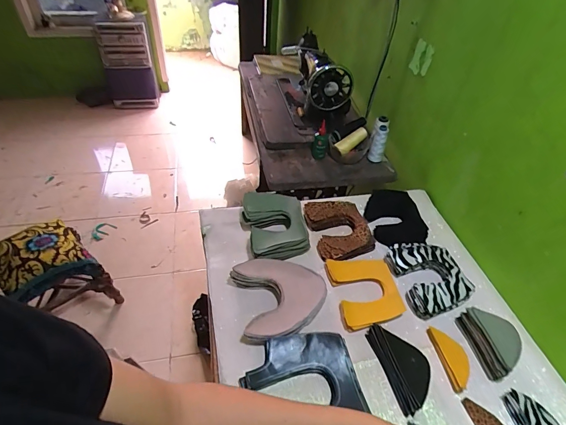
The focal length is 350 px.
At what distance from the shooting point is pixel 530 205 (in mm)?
663

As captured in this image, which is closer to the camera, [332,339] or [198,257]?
[332,339]

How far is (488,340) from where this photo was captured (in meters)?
0.615

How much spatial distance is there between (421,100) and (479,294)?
567 millimetres

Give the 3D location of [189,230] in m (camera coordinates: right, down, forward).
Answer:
(-0.490, 0.096, 1.833)

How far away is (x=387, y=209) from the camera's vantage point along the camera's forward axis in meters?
0.899

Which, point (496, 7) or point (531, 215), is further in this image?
point (496, 7)

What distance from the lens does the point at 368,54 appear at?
1.390 m

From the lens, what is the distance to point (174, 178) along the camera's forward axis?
2.230 metres

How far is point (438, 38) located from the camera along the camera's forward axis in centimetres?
93.6

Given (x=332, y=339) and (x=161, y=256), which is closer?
(x=332, y=339)

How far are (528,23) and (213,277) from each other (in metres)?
0.784

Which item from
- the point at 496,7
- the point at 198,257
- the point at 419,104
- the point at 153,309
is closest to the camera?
the point at 496,7

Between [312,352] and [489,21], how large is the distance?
0.768 metres

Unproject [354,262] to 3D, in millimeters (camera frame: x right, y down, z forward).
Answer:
(157, 110, 768)

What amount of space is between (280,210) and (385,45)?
0.696 meters

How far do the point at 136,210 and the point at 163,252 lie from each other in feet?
1.273

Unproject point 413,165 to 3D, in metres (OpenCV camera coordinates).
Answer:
(0.387, -0.139, 1.038)

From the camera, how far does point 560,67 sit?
59.3 centimetres

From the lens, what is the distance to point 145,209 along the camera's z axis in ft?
6.459

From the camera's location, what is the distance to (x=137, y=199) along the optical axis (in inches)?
85.28

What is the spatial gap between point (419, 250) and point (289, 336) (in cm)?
34.8

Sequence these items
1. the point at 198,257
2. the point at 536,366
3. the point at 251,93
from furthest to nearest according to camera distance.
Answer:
the point at 198,257 > the point at 251,93 > the point at 536,366
